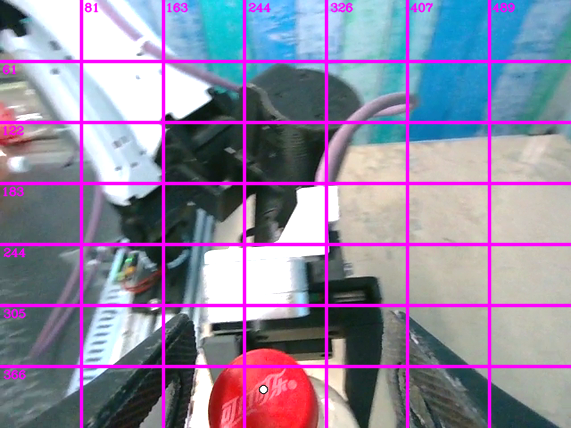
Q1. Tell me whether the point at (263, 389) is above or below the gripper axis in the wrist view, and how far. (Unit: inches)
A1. down: 0.4 inches

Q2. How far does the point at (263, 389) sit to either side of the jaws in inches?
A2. left: 0.3 inches

